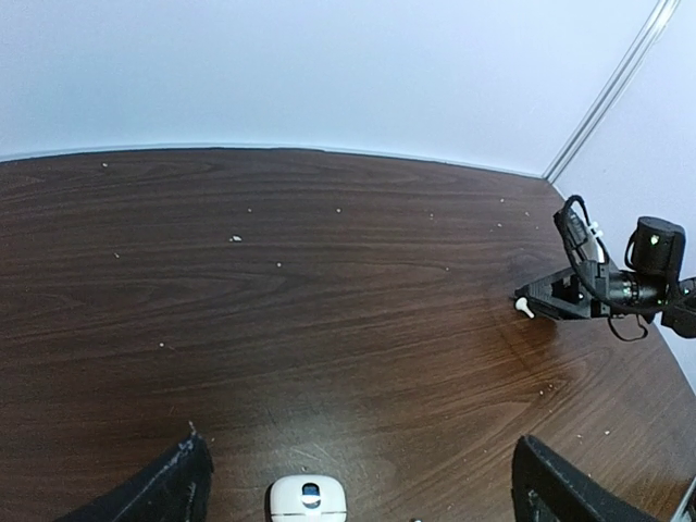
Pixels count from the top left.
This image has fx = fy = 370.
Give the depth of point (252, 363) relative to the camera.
0.293 metres.

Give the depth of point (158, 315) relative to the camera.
0.288 metres.

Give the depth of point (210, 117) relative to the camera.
0.447 metres.

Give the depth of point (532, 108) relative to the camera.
0.638 metres.

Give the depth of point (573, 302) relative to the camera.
0.381 metres.

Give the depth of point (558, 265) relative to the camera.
0.557 metres.

